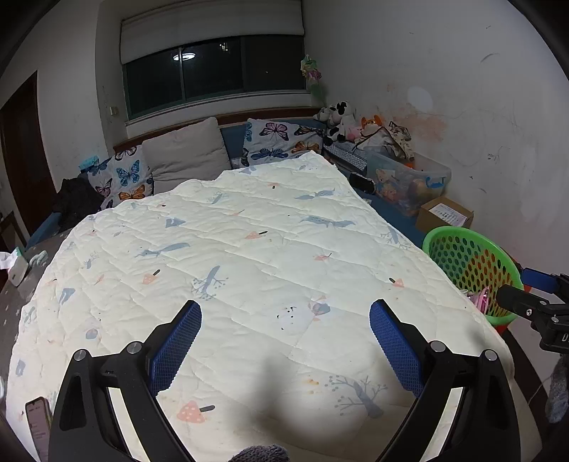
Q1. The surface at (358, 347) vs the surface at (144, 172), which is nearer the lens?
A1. the surface at (358, 347)

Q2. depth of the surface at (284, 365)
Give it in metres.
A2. 0.18 metres

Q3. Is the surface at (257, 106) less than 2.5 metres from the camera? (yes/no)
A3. yes

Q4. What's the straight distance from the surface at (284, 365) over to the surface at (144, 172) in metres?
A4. 1.64 metres

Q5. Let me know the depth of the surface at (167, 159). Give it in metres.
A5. 1.31 metres

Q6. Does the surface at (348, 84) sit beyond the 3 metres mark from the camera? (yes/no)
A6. no

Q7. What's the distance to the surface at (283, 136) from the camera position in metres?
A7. 1.46 metres

